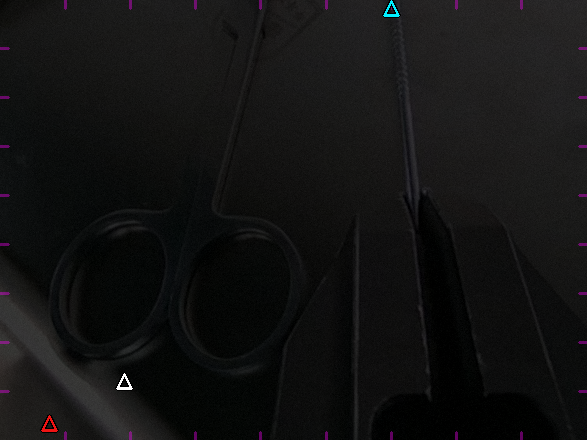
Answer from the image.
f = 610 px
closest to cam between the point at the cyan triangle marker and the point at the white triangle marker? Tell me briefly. The point at the white triangle marker is closer.
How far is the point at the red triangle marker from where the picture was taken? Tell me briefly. Roughly 11.1 cm from the viewpoint.
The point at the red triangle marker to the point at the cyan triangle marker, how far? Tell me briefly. Roughly 11.2 cm.
